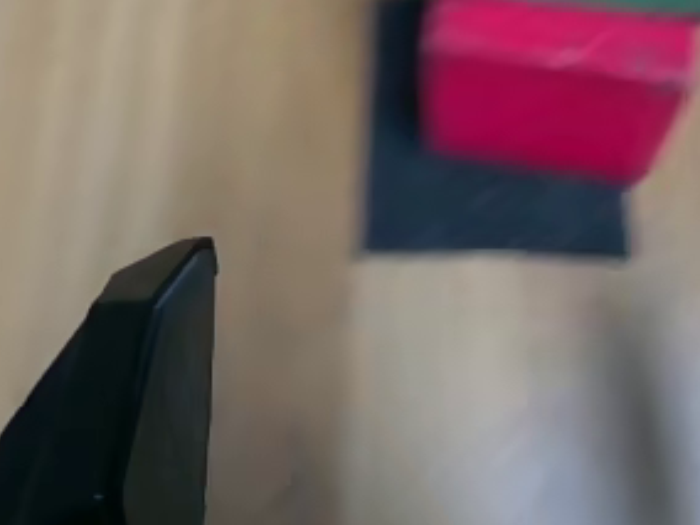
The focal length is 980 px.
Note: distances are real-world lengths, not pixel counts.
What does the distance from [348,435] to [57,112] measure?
8.6cm

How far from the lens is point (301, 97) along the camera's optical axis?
0.190 metres

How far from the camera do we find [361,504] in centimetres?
16.6

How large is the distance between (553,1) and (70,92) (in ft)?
0.326

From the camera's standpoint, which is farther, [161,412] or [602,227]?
[602,227]

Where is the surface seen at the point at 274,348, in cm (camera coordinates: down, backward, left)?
(1.5, -17.5, 1.3)

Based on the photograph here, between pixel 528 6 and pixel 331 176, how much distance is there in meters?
0.054

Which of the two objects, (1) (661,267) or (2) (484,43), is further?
(1) (661,267)

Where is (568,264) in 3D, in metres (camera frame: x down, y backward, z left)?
(0.000, -0.176, -0.040)

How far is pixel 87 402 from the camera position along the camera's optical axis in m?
0.088

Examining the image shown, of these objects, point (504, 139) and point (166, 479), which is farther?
point (504, 139)

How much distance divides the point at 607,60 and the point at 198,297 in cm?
7.2

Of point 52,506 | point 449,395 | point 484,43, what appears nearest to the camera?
point 52,506

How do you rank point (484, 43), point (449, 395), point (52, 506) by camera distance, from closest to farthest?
1. point (52, 506)
2. point (484, 43)
3. point (449, 395)

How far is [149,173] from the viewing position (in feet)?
0.615

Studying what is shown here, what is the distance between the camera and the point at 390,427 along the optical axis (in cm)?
17.0

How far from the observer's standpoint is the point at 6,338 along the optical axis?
0.179m

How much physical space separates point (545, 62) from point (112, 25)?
0.096 metres

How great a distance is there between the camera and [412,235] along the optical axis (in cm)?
18.0

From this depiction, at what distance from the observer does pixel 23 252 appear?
0.604ft

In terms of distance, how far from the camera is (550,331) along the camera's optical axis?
17.3cm

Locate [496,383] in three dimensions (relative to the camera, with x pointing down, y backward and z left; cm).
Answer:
(2.1, -17.1, -2.6)
